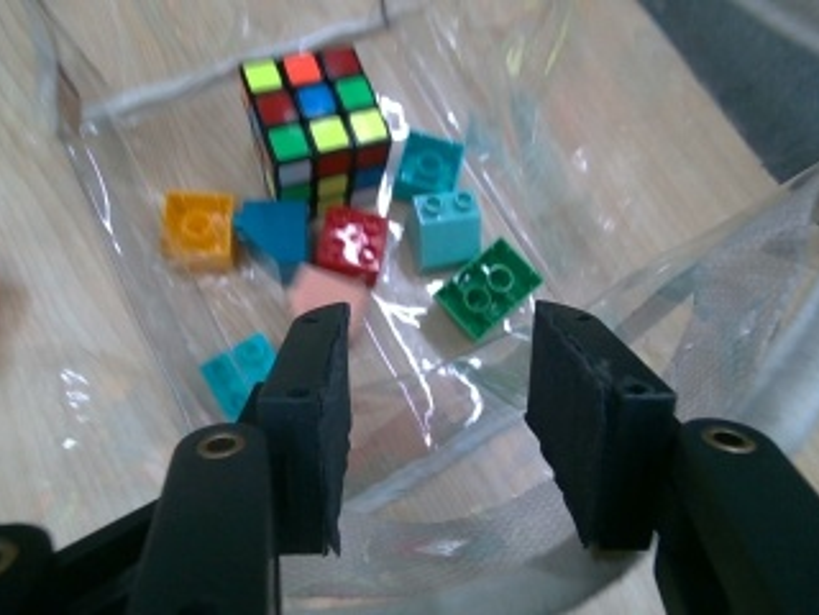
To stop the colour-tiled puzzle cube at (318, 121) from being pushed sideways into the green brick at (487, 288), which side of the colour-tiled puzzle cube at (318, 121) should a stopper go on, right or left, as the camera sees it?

right

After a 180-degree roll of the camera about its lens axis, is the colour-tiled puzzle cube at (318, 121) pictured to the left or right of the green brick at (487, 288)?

right

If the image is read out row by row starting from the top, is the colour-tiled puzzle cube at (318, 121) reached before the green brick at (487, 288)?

yes

